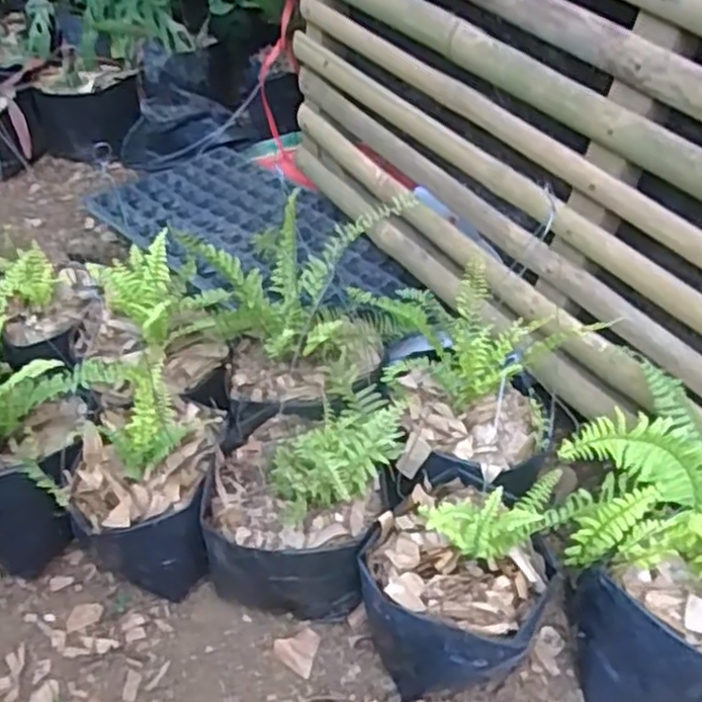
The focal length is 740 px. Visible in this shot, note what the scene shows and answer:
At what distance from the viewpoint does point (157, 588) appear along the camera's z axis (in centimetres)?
69.0

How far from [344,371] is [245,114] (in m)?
0.765

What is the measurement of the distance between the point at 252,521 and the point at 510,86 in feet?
1.602

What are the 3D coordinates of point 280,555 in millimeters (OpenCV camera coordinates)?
(-57, 165, 600)

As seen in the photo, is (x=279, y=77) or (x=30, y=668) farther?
(x=279, y=77)

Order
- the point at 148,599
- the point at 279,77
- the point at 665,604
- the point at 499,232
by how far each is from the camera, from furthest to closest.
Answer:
the point at 279,77 → the point at 499,232 → the point at 148,599 → the point at 665,604

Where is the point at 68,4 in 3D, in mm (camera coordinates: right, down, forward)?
(-564, -691, 1484)

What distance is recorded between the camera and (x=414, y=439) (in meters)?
0.681

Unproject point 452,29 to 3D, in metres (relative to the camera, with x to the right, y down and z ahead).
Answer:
(0.103, -0.327, 0.757)

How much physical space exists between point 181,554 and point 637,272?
1.629 feet

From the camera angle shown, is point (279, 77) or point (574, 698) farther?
point (279, 77)

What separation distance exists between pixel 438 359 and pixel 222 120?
2.592 feet

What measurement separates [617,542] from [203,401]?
395 mm

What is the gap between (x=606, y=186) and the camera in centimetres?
68.6

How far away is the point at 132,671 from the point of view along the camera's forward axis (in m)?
0.651

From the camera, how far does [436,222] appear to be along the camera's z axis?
0.915 m

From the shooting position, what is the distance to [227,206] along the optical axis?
1173 millimetres

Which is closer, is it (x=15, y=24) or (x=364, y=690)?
(x=364, y=690)

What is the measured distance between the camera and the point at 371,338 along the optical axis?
2.530 feet

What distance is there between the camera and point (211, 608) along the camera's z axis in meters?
0.686

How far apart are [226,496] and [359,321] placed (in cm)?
24.2

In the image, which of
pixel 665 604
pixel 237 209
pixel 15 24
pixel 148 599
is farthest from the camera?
pixel 15 24

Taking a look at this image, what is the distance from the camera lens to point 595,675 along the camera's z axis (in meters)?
0.634
